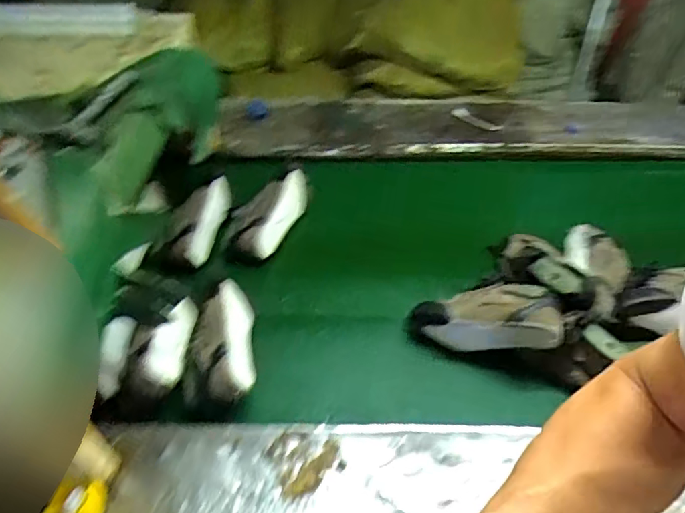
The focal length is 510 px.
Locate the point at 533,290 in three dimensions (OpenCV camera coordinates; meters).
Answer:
(0.342, 0.060, 0.921)

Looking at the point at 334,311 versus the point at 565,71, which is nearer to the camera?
the point at 334,311

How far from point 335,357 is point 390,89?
4.547ft

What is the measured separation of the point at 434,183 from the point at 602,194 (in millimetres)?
470

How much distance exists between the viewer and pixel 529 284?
0.934 meters

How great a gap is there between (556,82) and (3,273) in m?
2.121

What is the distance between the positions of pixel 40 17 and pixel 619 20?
1957 millimetres

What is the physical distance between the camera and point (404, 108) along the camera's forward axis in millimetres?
1384

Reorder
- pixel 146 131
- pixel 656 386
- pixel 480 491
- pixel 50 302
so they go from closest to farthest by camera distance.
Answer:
pixel 656 386 < pixel 50 302 < pixel 480 491 < pixel 146 131

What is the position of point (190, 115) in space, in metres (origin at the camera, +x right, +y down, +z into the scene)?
(-0.285, -0.265, 0.964)

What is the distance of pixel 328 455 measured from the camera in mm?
793

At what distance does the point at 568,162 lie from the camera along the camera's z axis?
4.323 ft

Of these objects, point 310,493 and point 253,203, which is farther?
point 253,203

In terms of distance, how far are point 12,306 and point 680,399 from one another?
0.762 metres

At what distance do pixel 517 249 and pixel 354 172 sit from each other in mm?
419

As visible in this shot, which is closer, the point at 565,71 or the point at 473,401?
the point at 473,401

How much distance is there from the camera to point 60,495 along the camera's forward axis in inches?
27.53

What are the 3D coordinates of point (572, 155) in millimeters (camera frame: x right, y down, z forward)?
(592, -260, 1321)

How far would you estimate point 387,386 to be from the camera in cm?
98.1

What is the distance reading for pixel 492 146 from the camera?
4.236 feet

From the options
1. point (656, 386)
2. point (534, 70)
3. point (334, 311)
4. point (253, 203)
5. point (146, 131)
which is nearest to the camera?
point (656, 386)

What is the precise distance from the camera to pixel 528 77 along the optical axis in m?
2.059

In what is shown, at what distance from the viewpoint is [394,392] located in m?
0.979
